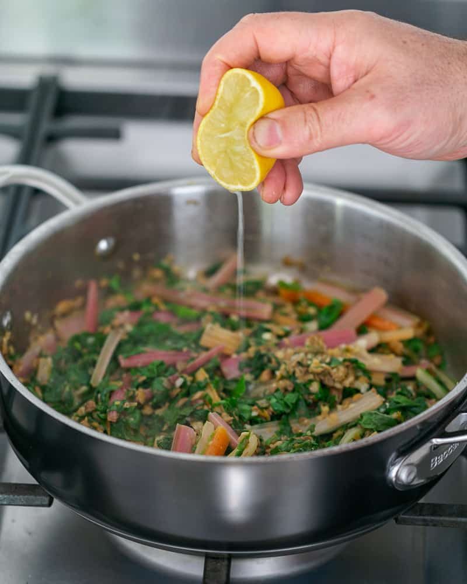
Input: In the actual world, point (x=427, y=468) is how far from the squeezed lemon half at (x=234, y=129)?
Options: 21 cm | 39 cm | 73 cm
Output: 21 cm
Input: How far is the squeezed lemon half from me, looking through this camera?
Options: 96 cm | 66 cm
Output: 66 cm
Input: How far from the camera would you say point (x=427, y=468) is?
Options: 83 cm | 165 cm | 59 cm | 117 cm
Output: 59 cm
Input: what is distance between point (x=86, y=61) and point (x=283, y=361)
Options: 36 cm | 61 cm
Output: 36 cm
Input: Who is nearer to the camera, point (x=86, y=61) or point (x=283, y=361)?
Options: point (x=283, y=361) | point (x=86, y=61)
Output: point (x=283, y=361)
